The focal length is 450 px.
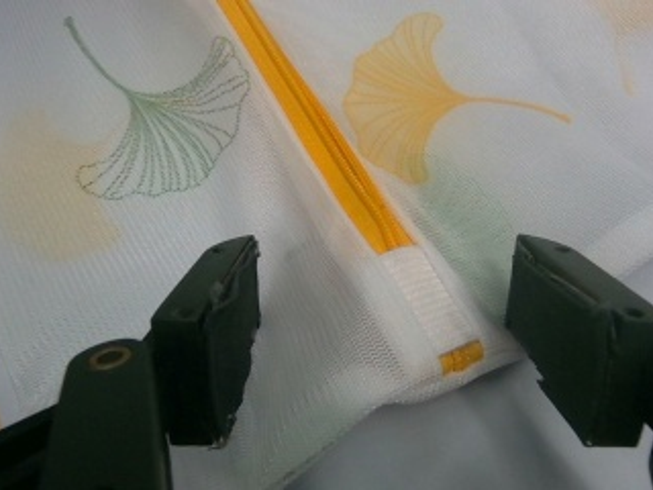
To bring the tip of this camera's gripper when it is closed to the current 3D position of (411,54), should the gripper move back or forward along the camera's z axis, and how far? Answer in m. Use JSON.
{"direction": "forward", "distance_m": 0.022}

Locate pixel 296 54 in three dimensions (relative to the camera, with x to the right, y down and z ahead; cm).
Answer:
(-0.9, -5.8, 13.4)

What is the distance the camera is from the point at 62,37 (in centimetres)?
13.8

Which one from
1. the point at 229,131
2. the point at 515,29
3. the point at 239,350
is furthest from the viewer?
the point at 515,29

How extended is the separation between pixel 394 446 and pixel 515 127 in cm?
8.9

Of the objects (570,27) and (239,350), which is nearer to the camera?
(239,350)

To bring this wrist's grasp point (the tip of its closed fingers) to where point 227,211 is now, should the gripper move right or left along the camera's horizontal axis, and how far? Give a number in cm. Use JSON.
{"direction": "left", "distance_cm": 3.7}

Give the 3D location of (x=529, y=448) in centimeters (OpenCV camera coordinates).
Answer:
(3.9, 3.9, 8.2)

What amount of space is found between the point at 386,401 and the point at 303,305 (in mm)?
26

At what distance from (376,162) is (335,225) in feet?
0.070

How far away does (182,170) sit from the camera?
4.30 inches

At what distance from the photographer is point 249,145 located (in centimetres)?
10.9

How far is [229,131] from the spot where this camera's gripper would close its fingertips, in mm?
52

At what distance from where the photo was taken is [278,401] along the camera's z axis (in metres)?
0.085

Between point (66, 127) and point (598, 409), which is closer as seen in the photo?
point (598, 409)

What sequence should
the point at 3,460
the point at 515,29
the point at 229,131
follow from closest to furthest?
the point at 3,460 < the point at 229,131 < the point at 515,29

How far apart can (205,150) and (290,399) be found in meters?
0.064

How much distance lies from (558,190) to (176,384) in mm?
89

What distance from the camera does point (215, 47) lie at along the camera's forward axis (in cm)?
13.1

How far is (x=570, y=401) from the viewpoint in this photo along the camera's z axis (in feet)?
0.226

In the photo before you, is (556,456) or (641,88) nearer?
(556,456)

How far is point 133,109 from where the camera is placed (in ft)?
0.415

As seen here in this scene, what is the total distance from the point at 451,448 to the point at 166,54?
0.130 meters

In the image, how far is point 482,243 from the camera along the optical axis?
0.316 ft

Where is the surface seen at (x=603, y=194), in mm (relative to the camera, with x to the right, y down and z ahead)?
(64, -12, 99)

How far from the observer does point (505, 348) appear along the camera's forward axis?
8.6 cm

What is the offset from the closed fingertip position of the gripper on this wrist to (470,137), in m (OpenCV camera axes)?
(0.026, -0.036, 0.008)
